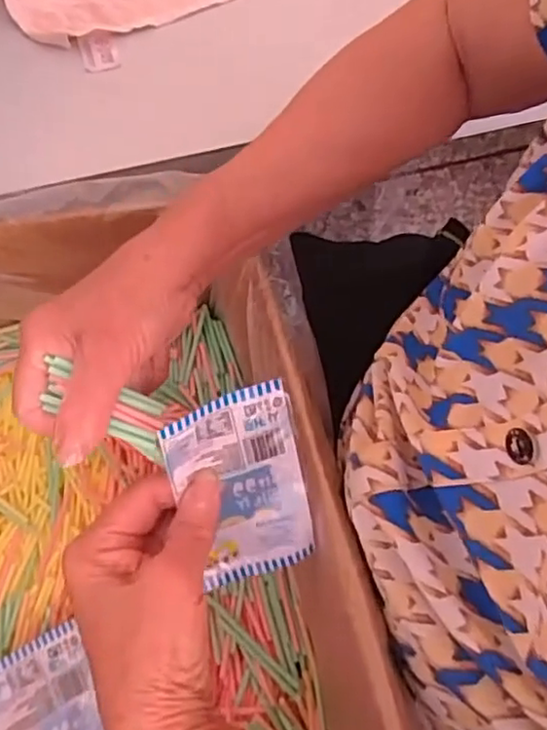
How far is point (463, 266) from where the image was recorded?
319 millimetres

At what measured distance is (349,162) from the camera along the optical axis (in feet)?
1.11

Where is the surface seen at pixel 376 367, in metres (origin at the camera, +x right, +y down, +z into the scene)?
(0.052, -0.002, 0.345)

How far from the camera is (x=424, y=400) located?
0.32 metres

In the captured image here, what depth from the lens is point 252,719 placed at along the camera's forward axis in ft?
1.36

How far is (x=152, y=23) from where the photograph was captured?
50.3 cm

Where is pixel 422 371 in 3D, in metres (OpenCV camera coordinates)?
(0.074, 0.000, 0.337)

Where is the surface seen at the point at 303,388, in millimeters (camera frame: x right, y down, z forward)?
(13, 9, 361)

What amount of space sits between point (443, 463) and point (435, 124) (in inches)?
7.25

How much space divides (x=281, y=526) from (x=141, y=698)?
10.9 centimetres

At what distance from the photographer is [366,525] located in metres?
0.31

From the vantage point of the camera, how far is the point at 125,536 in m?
0.29

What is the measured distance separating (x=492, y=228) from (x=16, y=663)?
0.37 meters

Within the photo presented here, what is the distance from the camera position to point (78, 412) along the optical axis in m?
0.28

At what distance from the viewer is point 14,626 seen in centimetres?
41.4

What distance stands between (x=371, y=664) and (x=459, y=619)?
0.05m

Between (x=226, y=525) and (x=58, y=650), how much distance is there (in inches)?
6.24

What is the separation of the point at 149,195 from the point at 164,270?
11.2cm
